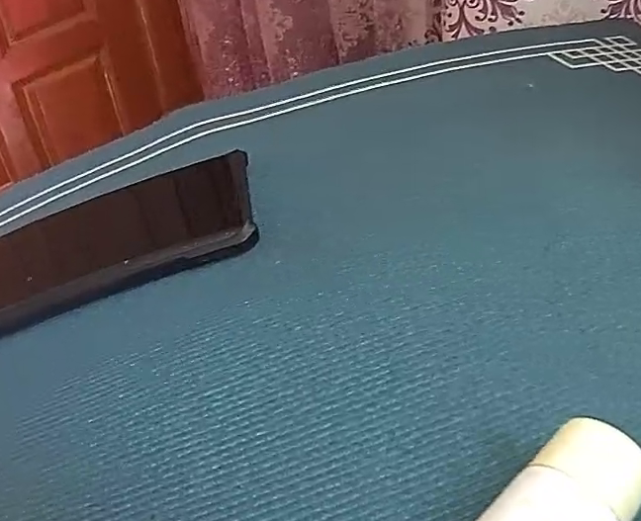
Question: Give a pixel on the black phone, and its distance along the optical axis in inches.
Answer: (89, 258), 9 in

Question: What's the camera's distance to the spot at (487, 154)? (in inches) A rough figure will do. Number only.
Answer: 10

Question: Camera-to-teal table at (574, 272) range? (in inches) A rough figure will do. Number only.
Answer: 7

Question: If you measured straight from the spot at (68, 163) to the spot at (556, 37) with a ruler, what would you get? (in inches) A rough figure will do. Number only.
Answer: 13

